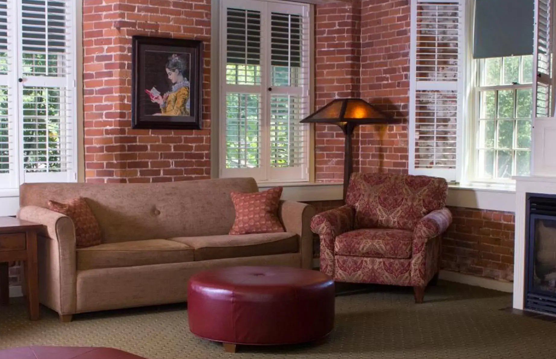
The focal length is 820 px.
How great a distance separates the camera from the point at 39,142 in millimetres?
6695

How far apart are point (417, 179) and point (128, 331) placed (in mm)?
2770

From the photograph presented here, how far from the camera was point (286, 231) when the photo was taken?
253 inches

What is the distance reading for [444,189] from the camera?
6605 millimetres

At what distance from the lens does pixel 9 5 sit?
6.51 meters

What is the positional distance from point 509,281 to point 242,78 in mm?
2997

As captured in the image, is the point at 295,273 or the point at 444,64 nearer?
the point at 295,273

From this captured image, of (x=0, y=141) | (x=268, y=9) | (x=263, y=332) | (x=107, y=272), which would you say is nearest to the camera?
(x=263, y=332)

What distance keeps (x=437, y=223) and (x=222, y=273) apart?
183 cm

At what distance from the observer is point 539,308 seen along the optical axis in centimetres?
581

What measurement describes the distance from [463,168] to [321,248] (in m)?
1.63

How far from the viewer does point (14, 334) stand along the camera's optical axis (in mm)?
5102

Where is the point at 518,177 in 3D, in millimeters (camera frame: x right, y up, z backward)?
(1744, 14, -5917)

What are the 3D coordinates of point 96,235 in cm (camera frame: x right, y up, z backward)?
(-129, -40, -582)

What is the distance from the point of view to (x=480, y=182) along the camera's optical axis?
23.3 ft

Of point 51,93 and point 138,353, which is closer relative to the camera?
point 138,353

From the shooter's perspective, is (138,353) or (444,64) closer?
(138,353)

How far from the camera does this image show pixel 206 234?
6.52m

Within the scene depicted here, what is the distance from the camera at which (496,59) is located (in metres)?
6.99

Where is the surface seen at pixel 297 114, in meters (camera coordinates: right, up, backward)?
(0.19, 0.63, -7.95)

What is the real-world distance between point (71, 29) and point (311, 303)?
3.43m

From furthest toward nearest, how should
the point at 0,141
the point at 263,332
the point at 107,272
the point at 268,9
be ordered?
the point at 268,9 > the point at 0,141 > the point at 107,272 > the point at 263,332

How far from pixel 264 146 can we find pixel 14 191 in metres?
2.36
